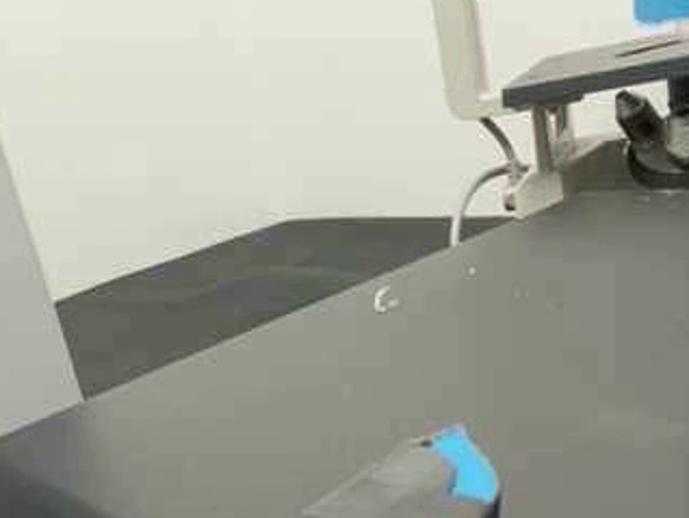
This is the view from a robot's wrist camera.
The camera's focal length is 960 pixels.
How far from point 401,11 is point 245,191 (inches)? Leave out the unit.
12.8
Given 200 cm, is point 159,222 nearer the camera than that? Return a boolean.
true
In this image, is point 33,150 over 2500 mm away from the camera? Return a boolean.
false
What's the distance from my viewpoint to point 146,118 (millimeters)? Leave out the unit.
1178
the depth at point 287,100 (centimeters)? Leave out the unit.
121.1
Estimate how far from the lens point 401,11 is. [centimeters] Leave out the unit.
107.3
